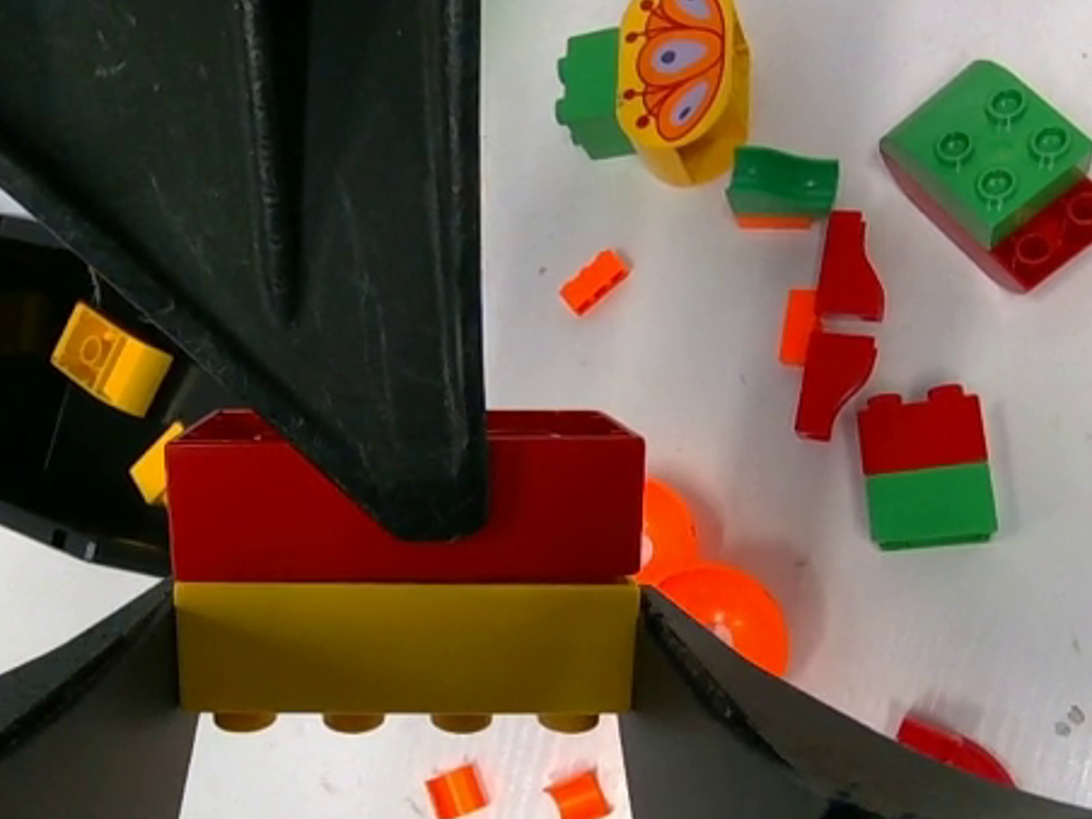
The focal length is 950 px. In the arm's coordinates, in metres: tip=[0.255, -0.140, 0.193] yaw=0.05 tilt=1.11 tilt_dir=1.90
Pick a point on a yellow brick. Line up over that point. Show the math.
Yellow brick: at (402, 643)
Where the gripper would land: (413, 601)
Error right in the picture ≈ 0.009 m
Error up in the picture ≈ -0.006 m
Picture right, in the arm's axes = (cos(yaw), sin(yaw)) = (cos(0.05), sin(0.05)) = (0.999, 0.050)
Picture up, in the arm's axes = (-sin(yaw), cos(yaw)) = (-0.050, 0.999)
Move = error right · picture right + error up · picture up = 0.009 · (0.999, 0.050) + (-0.006) · (-0.050, 0.999) = (0.009, -0.006) m
Goal = tip + move = (0.255, -0.140) + (0.009, -0.006) = (0.264, -0.146) m
Distance to move = √(0.009² + (-0.006)²) = 0.011 m
Lined up already (within 0.02 m)? 0.011 < 0.02, so yes
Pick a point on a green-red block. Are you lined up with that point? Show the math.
Green-red block: at (1003, 170)
Where the gripper would land: (413, 601)
Error right in the picture ≈ 0.093 m
Error up in the picture ≈ 0.120 m
Picture right, in the arm's axes = (cos(yaw), sin(yaw)) = (cos(0.05), sin(0.05)) = (0.999, 0.050)
Picture up, in the arm's axes = (-sin(yaw), cos(yaw)) = (-0.050, 0.999)
Move = error right · picture right + error up · picture up = 0.093 · (0.999, 0.050) + 0.120 · (-0.050, 0.999) = (0.087, 0.125) m
Goal = tip + move = (0.255, -0.140) + (0.087, 0.125) = (0.342, -0.015) m
Distance to move = √(0.087² + 0.125²) = 0.152 m
Lined up (within 0.02 m)? 0.152 ≥ 0.02, so no
